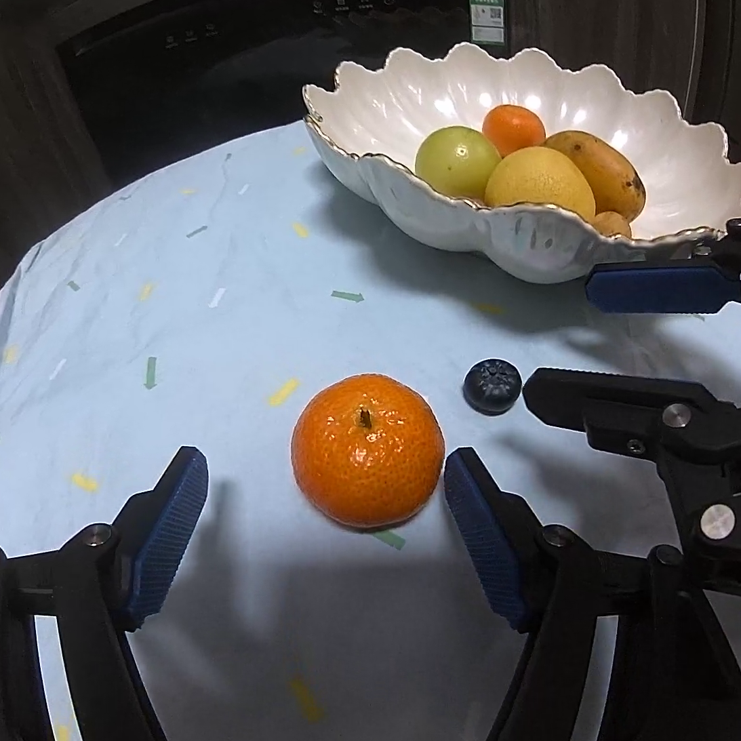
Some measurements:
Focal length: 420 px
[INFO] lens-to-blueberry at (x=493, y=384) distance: 14.2 cm
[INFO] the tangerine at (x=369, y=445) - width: 4.5 cm
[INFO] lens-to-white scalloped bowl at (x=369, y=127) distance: 24.5 cm
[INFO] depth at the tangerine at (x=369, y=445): 10.8 cm
